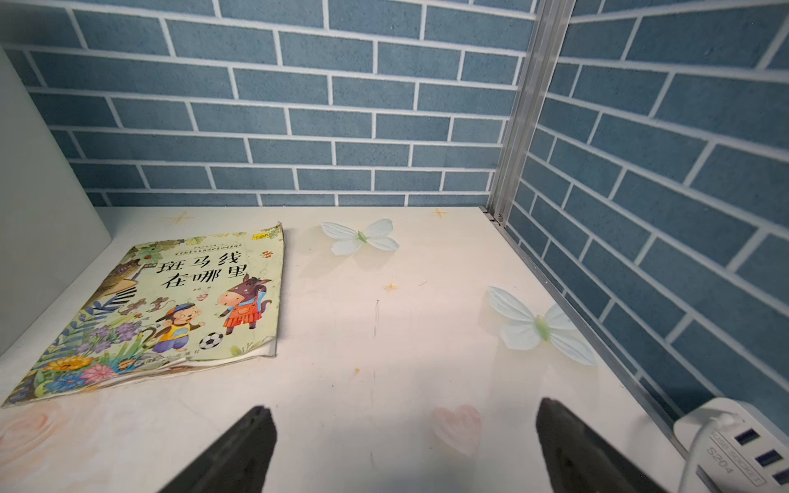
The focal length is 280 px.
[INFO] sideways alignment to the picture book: 20.5 centimetres left
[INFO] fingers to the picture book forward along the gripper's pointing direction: 14.6 centimetres
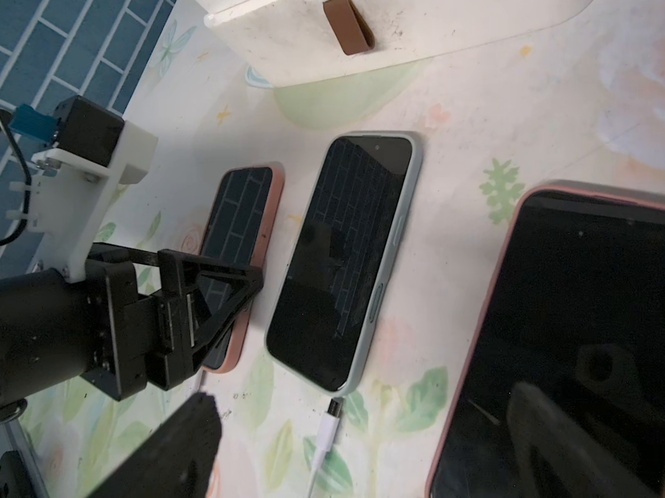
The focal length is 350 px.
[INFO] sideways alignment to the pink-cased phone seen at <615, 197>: 11.2 centimetres right
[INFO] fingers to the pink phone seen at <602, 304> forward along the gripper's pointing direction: 4.8 centimetres
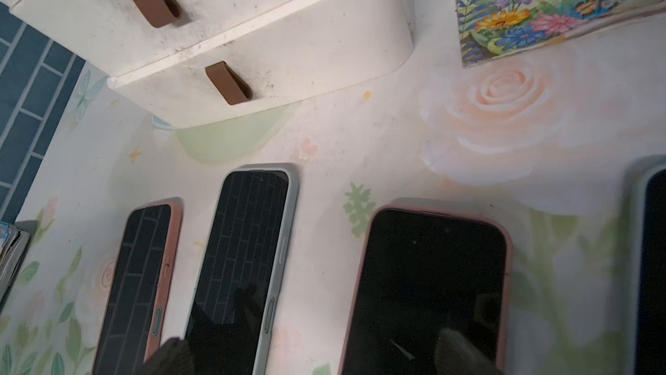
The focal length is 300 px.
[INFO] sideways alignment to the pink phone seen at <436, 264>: 7.0 centimetres right
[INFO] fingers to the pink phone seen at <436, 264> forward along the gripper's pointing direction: 6.3 centimetres
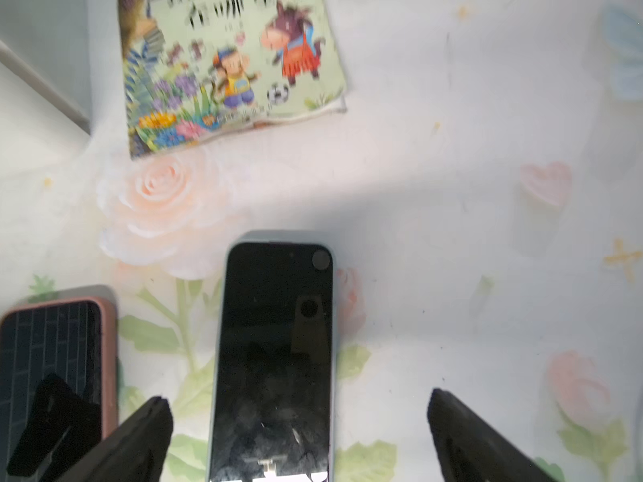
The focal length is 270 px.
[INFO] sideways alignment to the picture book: 5.4 centimetres left
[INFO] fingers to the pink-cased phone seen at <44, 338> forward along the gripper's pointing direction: 6.8 centimetres
